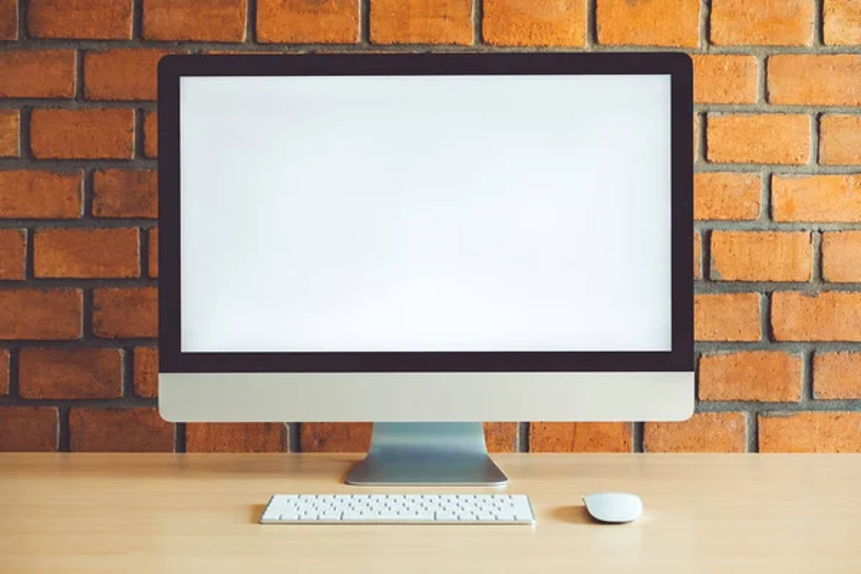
Comparing the computer mouse located at x=613, y=507 with the orange brick located at x=86, y=253, the nearer to the camera is the computer mouse.
Comparing the red brick located at x=119, y=431 with the computer monitor, the nearer to the camera is the computer monitor.
The distance from the camera to the keyboard located at x=398, y=508 is 1.3 m.
Judging true size, the larger of the orange brick located at x=86, y=253 and the keyboard located at x=398, y=508 is the keyboard.
